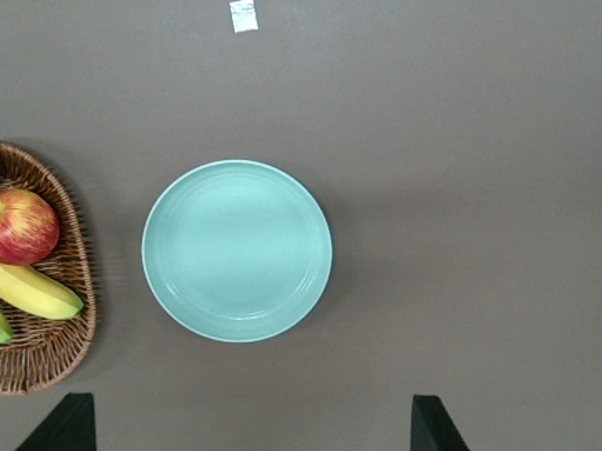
Query: Measured only along the gripper's pointing direction, how far away from the fingertips is the pale mint-green plate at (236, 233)?
Options: 67.8 centimetres | 41.2 centimetres
Result: 41.2 centimetres
Query: From the jaws, how far left or right is the small white scrap?
Options: left: 3.5 centimetres | right: 3.5 centimetres
Result: left: 3.5 centimetres
Query: Moving forward 20 centimetres along where it's aimed, does the hand stay short of the small white scrap?
Options: Yes | No
Result: Yes
Query: How far to the left or right of where the gripper is pointing is the pale mint-green plate?
Options: right: 4.6 centimetres | left: 4.6 centimetres
Result: left: 4.6 centimetres
Query: Camera frame question: should the TCP go up or down to point at the small white scrap?
Options: up | down
Result: up
